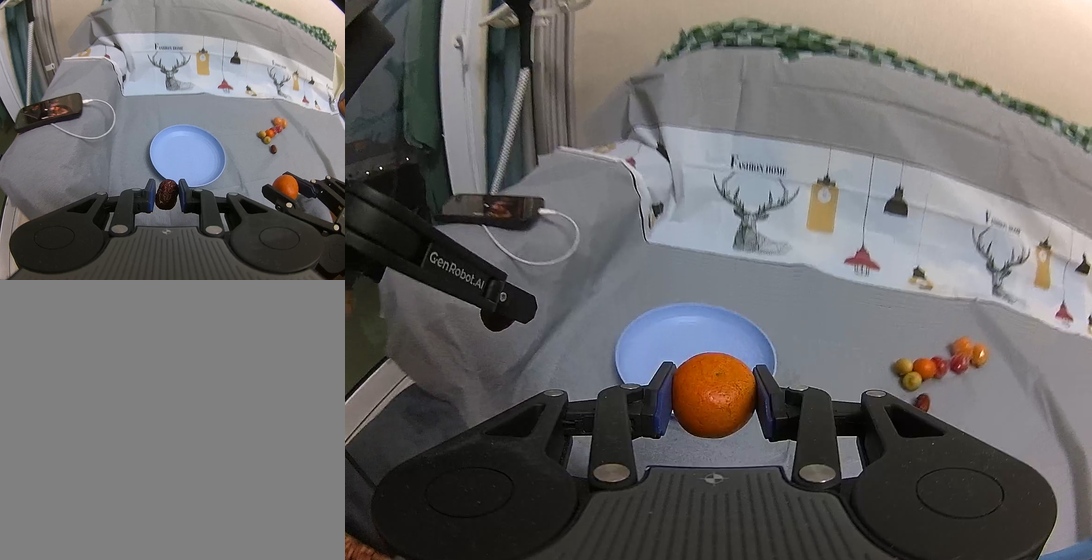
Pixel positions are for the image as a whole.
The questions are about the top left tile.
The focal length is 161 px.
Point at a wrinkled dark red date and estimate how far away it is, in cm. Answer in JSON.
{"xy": [166, 194], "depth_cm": 12.6}
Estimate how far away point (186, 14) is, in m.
0.51
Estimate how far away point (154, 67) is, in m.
0.62
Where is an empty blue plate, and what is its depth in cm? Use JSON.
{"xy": [187, 155], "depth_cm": 42.0}
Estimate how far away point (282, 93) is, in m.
0.69
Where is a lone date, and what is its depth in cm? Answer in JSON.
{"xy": [273, 148], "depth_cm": 44.1}
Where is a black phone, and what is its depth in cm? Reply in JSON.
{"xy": [49, 112], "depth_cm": 25.2}
